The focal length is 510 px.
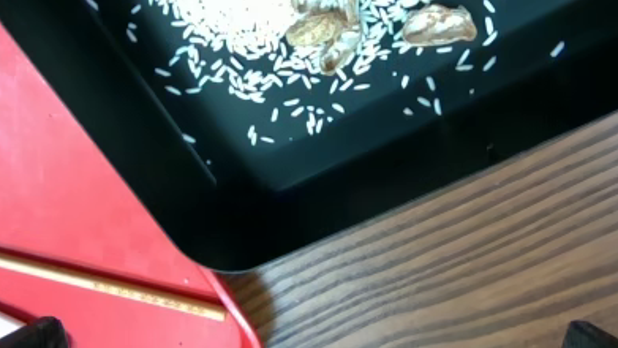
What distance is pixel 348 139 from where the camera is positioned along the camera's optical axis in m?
0.22

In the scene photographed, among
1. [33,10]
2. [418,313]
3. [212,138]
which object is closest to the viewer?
[33,10]

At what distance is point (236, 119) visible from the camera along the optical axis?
225 millimetres

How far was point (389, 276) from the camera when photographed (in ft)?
0.84

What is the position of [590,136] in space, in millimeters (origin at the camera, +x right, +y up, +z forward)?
(118, 16, 213)

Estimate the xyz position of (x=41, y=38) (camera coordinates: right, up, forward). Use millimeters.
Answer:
(-101, 51, 193)

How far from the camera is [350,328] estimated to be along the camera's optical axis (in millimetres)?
276

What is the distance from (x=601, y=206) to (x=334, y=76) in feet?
0.44

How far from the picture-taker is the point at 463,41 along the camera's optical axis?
7.81 inches

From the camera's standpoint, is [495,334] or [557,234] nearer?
[557,234]

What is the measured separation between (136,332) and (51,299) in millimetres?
51

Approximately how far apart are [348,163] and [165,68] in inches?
3.51

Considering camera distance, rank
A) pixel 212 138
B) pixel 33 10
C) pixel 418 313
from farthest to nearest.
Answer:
pixel 418 313 > pixel 212 138 > pixel 33 10

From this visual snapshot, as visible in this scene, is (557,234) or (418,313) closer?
(557,234)

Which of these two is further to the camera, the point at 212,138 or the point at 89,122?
the point at 212,138

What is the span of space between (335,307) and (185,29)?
0.515 feet

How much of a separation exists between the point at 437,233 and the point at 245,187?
0.304ft

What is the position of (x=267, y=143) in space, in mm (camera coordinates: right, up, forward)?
(-18, 14, 229)

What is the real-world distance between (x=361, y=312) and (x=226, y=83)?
0.14m

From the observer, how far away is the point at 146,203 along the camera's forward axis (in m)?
0.21

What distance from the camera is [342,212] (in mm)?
210

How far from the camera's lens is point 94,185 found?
0.25m

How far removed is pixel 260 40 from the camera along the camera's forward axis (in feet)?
0.68
